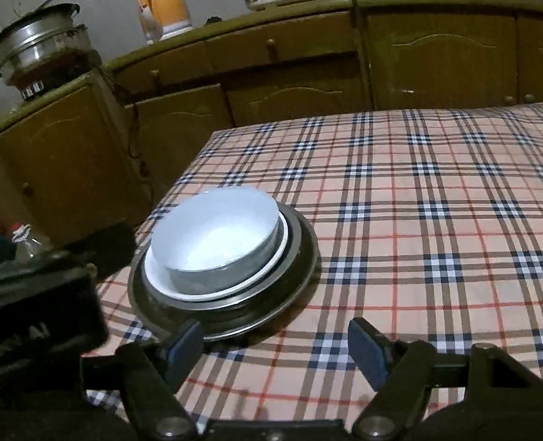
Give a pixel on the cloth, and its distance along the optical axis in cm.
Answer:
(460,218), 36.5 cm

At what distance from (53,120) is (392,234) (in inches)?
40.17

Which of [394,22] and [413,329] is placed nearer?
[413,329]

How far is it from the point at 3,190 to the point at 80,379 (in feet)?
4.297

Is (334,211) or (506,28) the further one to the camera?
(506,28)

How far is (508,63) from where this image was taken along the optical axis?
23.99 inches

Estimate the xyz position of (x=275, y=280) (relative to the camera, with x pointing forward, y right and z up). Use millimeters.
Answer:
(296, 3, -52)

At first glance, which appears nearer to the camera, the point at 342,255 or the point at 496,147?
the point at 342,255

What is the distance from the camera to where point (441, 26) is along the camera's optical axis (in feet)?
2.045

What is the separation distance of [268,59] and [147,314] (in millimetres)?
681

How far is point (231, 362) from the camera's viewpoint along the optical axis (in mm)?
289

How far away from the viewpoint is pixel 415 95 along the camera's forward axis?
29.24 inches

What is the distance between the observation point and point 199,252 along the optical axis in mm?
328

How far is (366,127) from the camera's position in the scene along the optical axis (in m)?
0.610

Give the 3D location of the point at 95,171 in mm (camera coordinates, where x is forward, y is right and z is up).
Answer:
(1035, -581, 170)

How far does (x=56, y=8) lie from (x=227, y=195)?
1022 millimetres

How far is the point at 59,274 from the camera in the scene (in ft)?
0.266

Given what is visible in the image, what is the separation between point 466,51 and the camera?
2.081 ft
